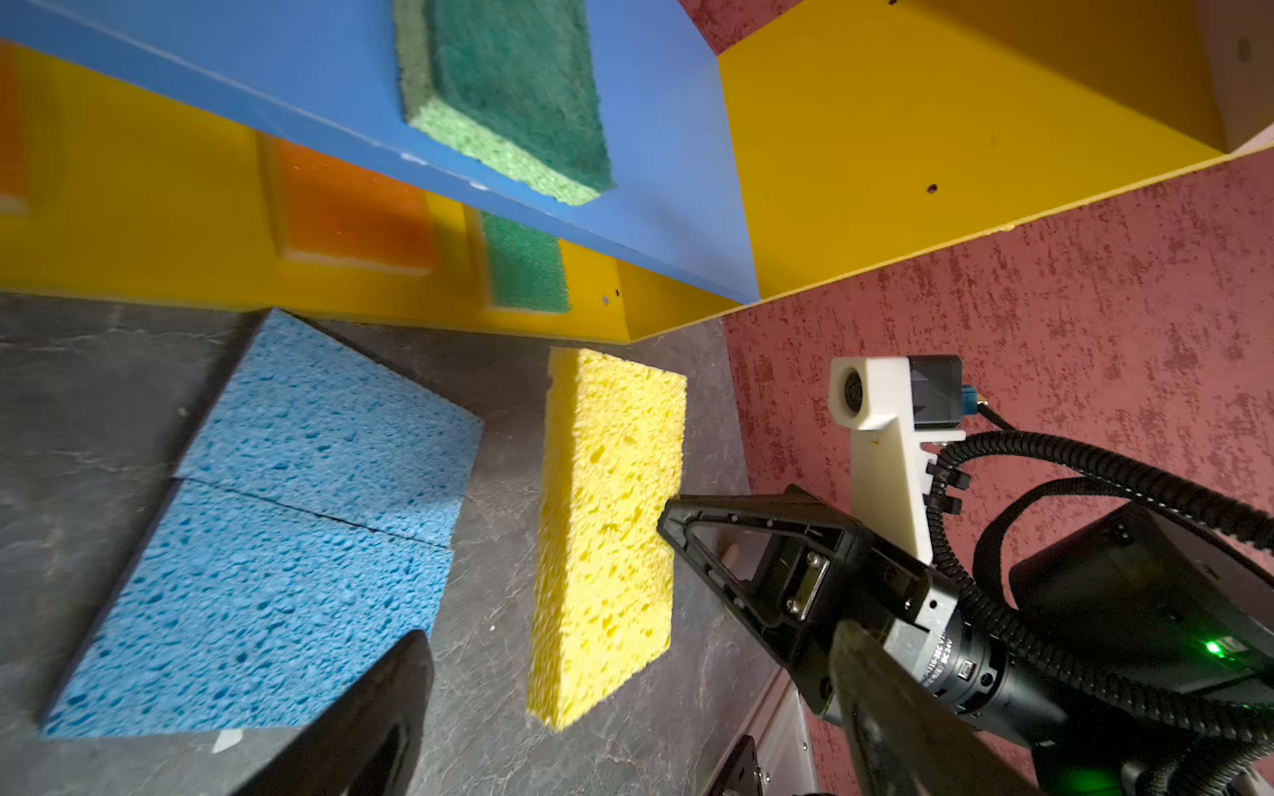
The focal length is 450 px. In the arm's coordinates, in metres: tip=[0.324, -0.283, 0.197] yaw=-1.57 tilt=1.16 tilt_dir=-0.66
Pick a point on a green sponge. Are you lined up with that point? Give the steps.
Green sponge: pixel (493, 59)
Going straight down, the gripper lands at: (287, 614)
Offset right in the picture: about -0.034 m (as if seen from straight overhead; perspective puts the point's pixel right of the landing spot)
Offset up in the picture: about 0.144 m
Picture right, in the arm's axes = (cos(yaw), sin(yaw)) = (cos(-1.57), sin(-1.57)) = (0.001, -1.000)
Picture up, in the arm's axes = (-sin(yaw), cos(yaw)) = (1.000, 0.001)
Move = offset right * picture right + offset up * picture up = -0.034 * (0.001, -1.000) + 0.144 * (1.000, 0.001) = (0.144, 0.034) m
Target = tip + move = (0.324, -0.283) + (0.144, 0.034) = (0.468, -0.249) m
Distance to move = sqrt(0.144^2 + 0.034^2) = 0.148 m
Lined up (within 0.02 m)? 0.148 >= 0.02, so no
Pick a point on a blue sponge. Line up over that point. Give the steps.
Blue sponge: pixel (329, 438)
Going straight down, the gripper lands at: (287, 614)
Offset right in the picture: about 0.002 m
Offset up in the picture: about 0.071 m
Picture right, in the arm's axes = (cos(yaw), sin(yaw)) = (cos(-1.57), sin(-1.57)) = (0.001, -1.000)
Picture up, in the arm's axes = (-sin(yaw), cos(yaw)) = (1.000, 0.001)
Move = offset right * picture right + offset up * picture up = 0.002 * (0.001, -1.000) + 0.071 * (1.000, 0.001) = (0.071, -0.002) m
Target = tip + move = (0.324, -0.283) + (0.071, -0.002) = (0.395, -0.285) m
Distance to move = sqrt(0.071^2 + (-0.002)^2) = 0.071 m
Lined up before the move (within 0.02 m)? 0.071 >= 0.02, so no
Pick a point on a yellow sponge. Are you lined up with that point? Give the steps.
Yellow sponge: pixel (617, 404)
Going straight down, the gripper lands at: (287, 614)
Offset right in the picture: about 0.052 m
Offset up in the picture: about 0.074 m
Picture right, in the arm's axes = (cos(yaw), sin(yaw)) = (cos(-1.57), sin(-1.57)) = (0.001, -1.000)
Picture up, in the arm's axes = (-sin(yaw), cos(yaw)) = (1.000, 0.001)
Move = offset right * picture right + offset up * picture up = 0.052 * (0.001, -1.000) + 0.074 * (1.000, 0.001) = (0.074, -0.052) m
Target = tip + move = (0.324, -0.283) + (0.074, -0.052) = (0.398, -0.335) m
Distance to move = sqrt(0.074^2 + (-0.052)^2) = 0.090 m
Lined up (within 0.02 m)? 0.090 >= 0.02, so no
